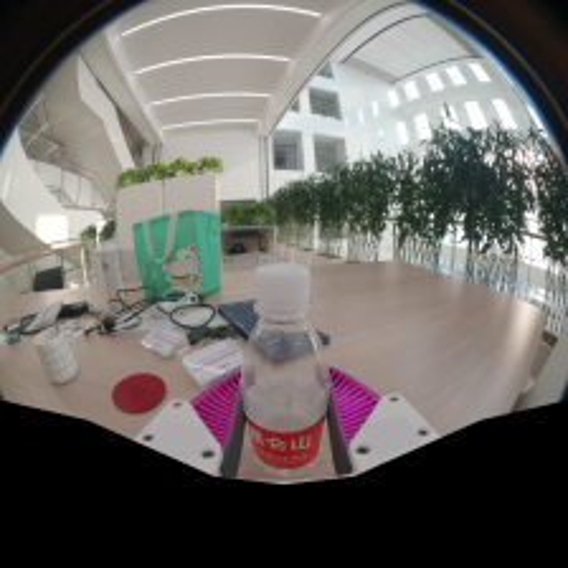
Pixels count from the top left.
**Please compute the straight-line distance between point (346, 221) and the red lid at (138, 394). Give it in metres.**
3.40 m

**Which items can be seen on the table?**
The table holds a plastic bottle, a green bag, several cables, a white cylindrical container and a red disc, among other items.

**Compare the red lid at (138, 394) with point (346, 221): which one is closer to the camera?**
the red lid at (138, 394)

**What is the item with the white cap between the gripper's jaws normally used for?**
Holding a drink

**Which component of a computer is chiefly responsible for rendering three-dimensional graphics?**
The graphics processing unit

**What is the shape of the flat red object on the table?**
The flat red object is round.

